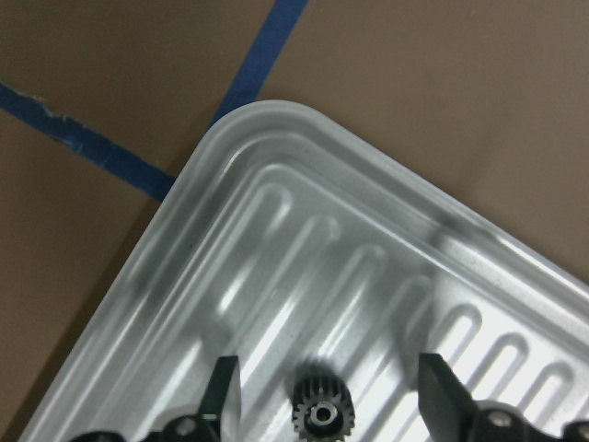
### Estimate the distance from the camera to the tray located at (277, 184). A rough figure will do.
148 mm.

### Give me the range from the camera to pixel (321, 401). A rough figure will do.
143 mm.

### Work out how far pixel (113, 309) is from the camera's viewpoint. A rough figure will do.
145 mm.

### Compute the depth of pixel (83, 58) in camera coordinates. A rough figure will do.
149 mm.

### Report the depth value at pixel (244, 378). A rough figure will do.
134 mm.

### Estimate depth: pixel (300, 25). A rough figure will do.
147 mm.

### I need to know: is pixel (217, 328) over 400 mm from the camera? Reply YES or NO.
NO.

### What's the z-distance of pixel (283, 51) from the camera? A rough figure will do.
148 mm.

